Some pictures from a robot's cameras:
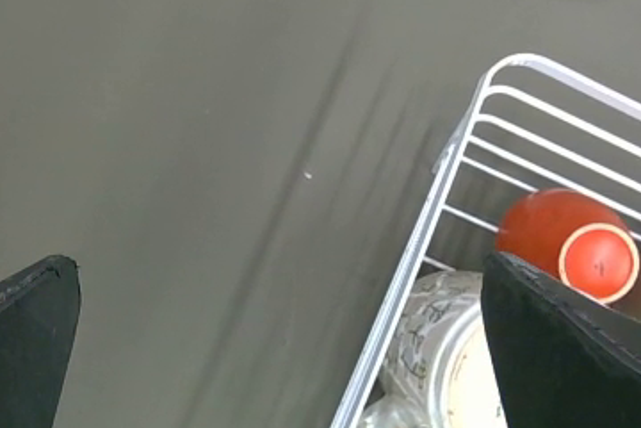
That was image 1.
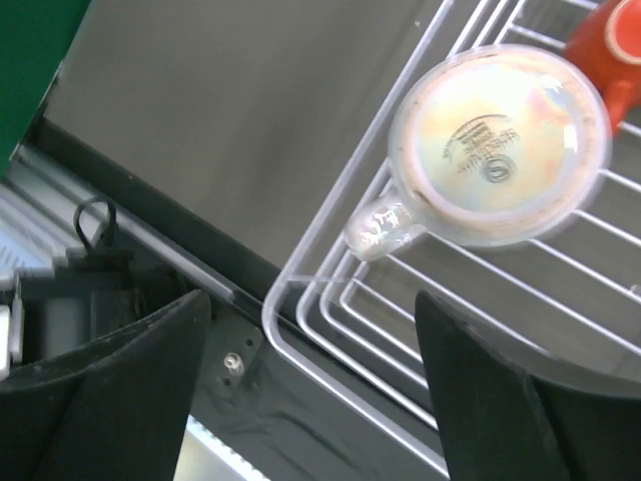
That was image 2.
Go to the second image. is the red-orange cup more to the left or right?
Right.

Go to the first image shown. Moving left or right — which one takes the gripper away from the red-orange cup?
Left.

